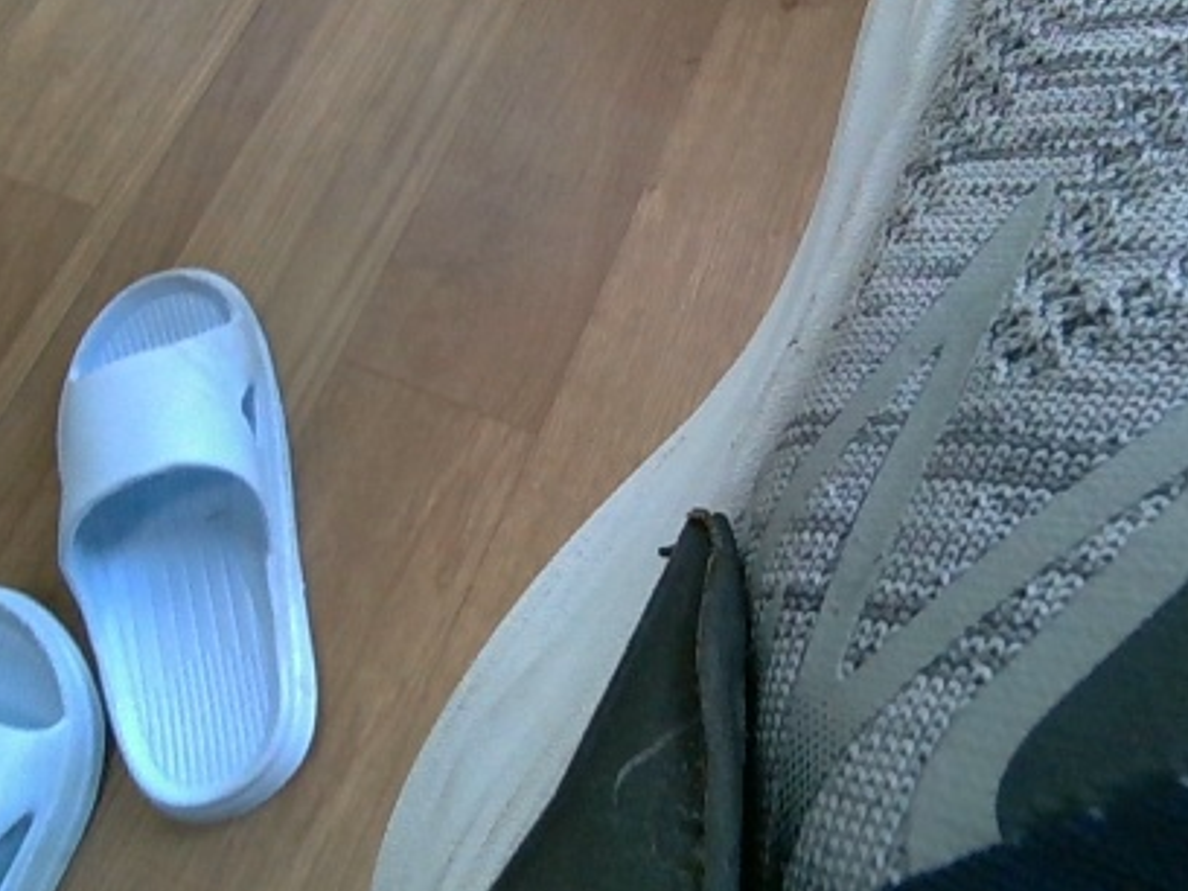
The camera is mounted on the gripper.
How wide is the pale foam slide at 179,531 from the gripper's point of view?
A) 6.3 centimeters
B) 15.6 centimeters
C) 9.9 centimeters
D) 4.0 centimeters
C) 9.9 centimeters
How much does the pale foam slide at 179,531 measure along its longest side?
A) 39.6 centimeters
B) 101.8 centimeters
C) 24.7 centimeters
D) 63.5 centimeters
C) 24.7 centimeters
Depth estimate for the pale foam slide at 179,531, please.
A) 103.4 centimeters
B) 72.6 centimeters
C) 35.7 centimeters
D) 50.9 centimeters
D) 50.9 centimeters
